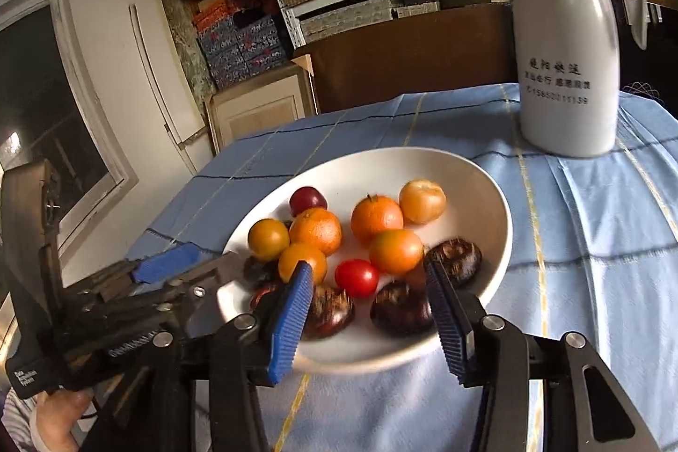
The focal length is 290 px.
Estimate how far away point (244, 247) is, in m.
0.265
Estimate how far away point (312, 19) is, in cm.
104.5
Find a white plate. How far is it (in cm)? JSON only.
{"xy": [490, 204], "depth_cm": 22.1}
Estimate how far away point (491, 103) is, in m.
0.434
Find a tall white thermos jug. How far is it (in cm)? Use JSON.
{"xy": [570, 35], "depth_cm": 20.6}
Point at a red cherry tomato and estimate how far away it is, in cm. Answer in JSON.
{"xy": [357, 278], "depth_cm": 19.2}
